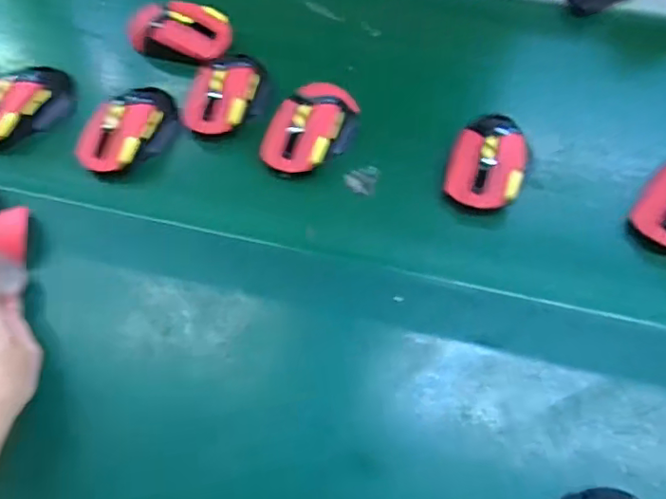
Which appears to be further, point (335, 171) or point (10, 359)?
point (335, 171)

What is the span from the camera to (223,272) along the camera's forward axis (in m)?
0.485

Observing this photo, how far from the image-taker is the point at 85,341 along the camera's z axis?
1.490 ft

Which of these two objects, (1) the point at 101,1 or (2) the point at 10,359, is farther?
(1) the point at 101,1

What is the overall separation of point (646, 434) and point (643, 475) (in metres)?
0.031

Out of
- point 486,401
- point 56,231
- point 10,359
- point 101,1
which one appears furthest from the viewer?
point 101,1

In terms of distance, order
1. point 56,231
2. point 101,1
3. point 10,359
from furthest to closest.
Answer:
point 101,1, point 56,231, point 10,359

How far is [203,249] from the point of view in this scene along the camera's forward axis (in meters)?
0.492

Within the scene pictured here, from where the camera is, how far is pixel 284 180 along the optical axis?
0.544 m

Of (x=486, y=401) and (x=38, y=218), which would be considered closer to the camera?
(x=486, y=401)

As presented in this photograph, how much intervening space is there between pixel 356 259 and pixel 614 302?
213 millimetres

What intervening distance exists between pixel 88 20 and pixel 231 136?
455mm

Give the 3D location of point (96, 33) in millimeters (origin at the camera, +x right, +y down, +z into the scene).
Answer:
(-365, -333, 870)

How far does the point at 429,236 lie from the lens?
508 mm

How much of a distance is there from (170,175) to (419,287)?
0.897 ft

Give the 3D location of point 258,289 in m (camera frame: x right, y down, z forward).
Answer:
(-0.064, 0.034, 0.481)

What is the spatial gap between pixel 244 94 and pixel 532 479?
0.426 m

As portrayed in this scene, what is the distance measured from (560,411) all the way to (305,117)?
335mm

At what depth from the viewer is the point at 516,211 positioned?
52.4 centimetres

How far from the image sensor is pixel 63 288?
0.479m

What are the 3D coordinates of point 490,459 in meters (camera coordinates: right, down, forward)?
(0.114, 0.152, 0.407)

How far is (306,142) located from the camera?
53.1 cm

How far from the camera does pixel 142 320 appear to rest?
1.520 feet
